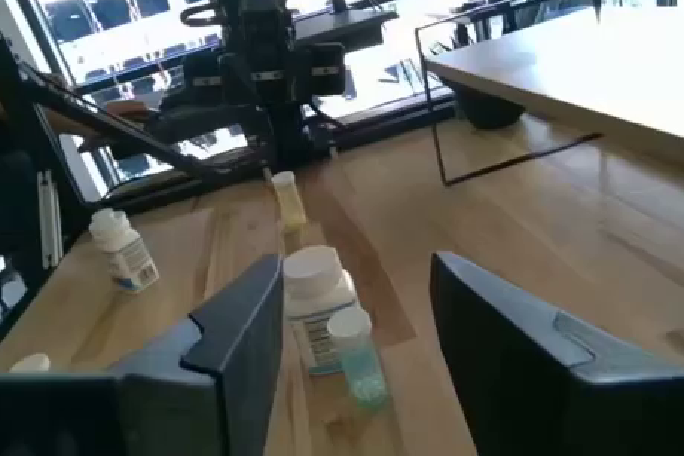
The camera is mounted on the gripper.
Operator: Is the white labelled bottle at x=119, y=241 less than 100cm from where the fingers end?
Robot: yep
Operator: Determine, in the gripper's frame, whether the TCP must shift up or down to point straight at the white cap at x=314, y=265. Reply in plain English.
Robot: It's down.
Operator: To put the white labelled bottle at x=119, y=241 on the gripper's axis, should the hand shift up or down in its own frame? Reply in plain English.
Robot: Move down.
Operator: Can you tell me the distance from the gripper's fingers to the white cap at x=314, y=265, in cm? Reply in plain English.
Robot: 21.2cm from the fingertips.
